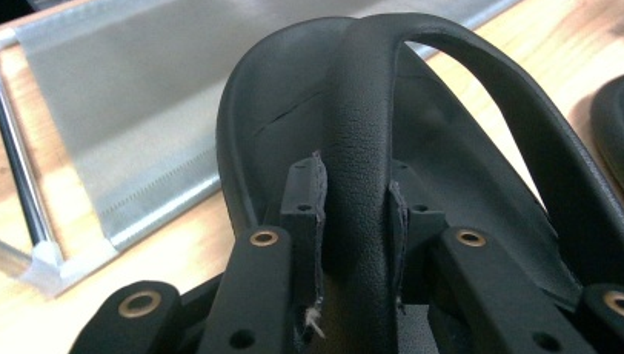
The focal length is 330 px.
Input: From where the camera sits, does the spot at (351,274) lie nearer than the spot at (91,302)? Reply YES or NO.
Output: YES
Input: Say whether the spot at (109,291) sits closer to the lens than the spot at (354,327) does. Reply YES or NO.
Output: NO
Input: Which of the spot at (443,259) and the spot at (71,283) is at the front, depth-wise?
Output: the spot at (443,259)
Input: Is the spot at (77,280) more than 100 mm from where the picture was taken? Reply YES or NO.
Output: YES
